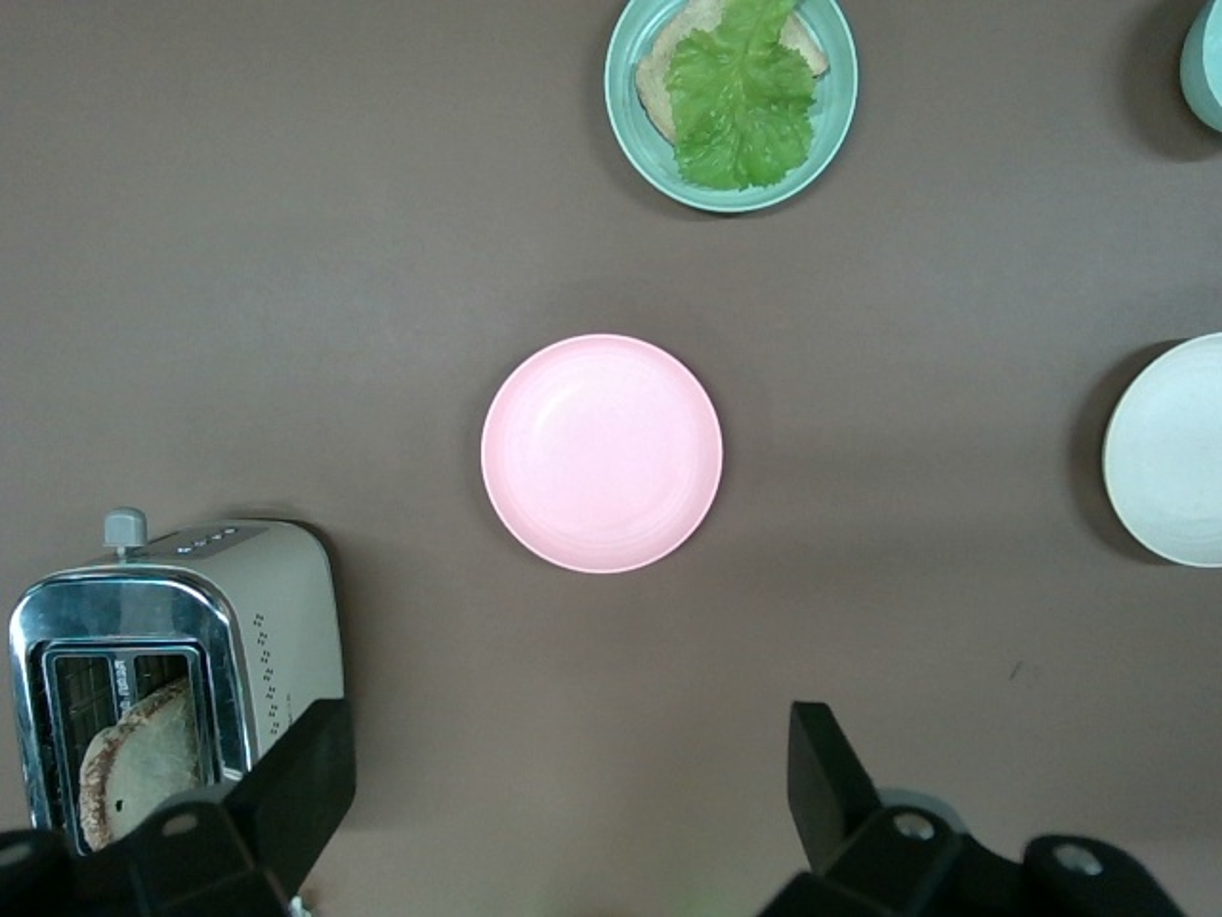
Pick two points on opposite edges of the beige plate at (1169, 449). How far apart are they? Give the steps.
Actual span ≈ 16.8 cm
Edges: (1161, 354), (1161, 556)
Span in the image = 556 - 354 = 202 px
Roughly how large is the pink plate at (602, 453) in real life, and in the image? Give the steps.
Actual span ≈ 19.9 cm
Edges: (482, 454), (722, 454)
Span in the image = 722 - 482 = 240 px
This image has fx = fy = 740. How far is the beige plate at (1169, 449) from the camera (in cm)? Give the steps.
Depth = focal length · actual span / span in the image = 740 · 16.8 / 202 = 61.5 cm
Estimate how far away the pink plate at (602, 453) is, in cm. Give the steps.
Depth = focal length · actual span / span in the image = 740 · 19.9 / 240 = 61.4 cm
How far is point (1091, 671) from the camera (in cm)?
65.8
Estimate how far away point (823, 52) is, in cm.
57.3
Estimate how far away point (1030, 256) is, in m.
0.614
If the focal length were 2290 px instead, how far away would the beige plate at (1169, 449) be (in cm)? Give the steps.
Depth = focal length · actual span / span in the image = 2290 · 16.8 / 202 = 190.5 cm
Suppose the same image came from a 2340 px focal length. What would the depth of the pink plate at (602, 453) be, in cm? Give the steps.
Depth = focal length · actual span / span in the image = 2340 · 19.9 / 240 = 194.0 cm
